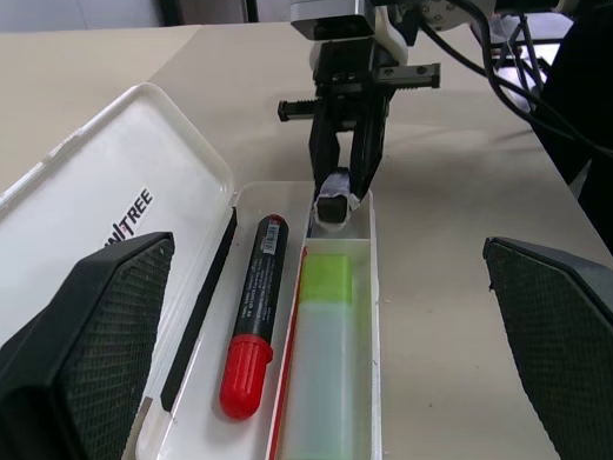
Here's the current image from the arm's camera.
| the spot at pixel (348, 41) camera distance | 26.5 cm |
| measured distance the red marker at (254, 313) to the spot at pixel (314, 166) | 9.6 cm |
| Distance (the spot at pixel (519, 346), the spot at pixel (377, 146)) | 19.5 cm |
